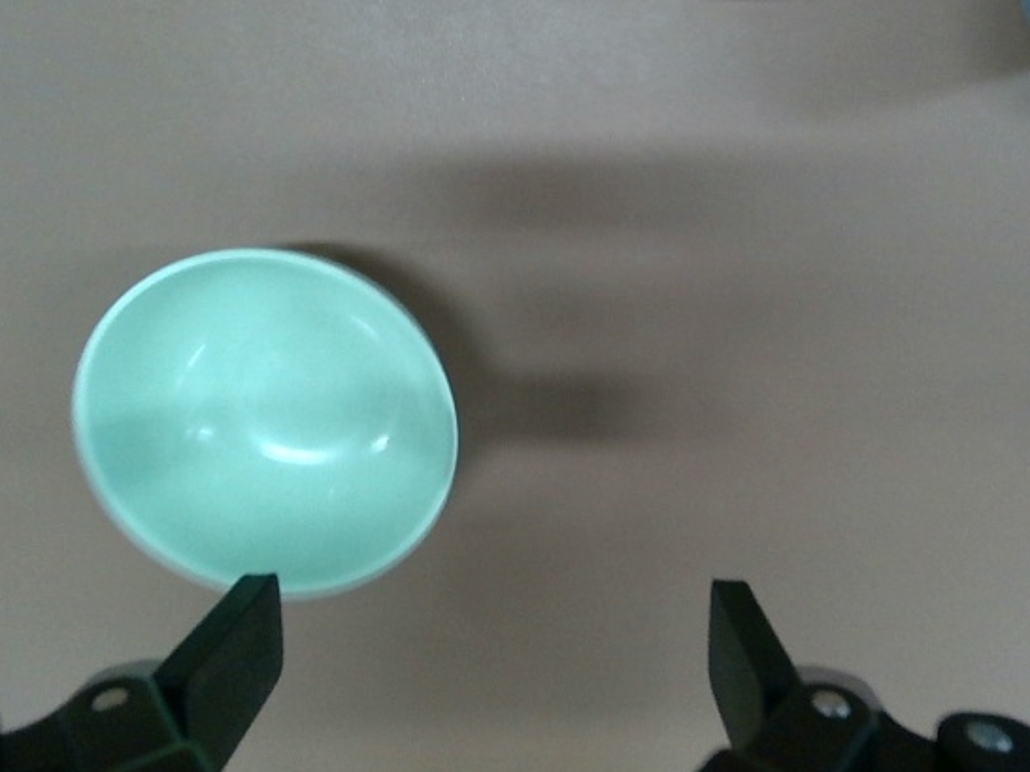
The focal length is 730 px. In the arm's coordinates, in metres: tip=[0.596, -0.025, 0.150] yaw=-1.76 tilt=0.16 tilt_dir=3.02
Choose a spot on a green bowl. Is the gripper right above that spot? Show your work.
Green bowl: at (268, 418)
Spot straight below the gripper: (516, 372)
Gap right in the image ≈ -0.105 m
Gap up in the image ≈ -0.018 m
Image right, in the arm's axes = (cos(yaw), sin(yaw)) = (cos(-1.76), sin(-1.76)) = (-0.188, -0.982)
Image up, in the arm's axes = (-sin(yaw), cos(yaw)) = (0.982, -0.188)
Move = gap right · image right + gap up · image up = -0.105 · (-0.188, -0.982) + (-0.018) · (0.982, -0.188) = (0.002, 0.106) m
New position = tip + move = (0.596, -0.025) + (0.002, 0.106) = (0.598, 0.081) m
Length of the move = √(0.002² + 0.106²) = 0.106 m
Lined up (within 0.02 m)? 0.106 ≥ 0.02, so no
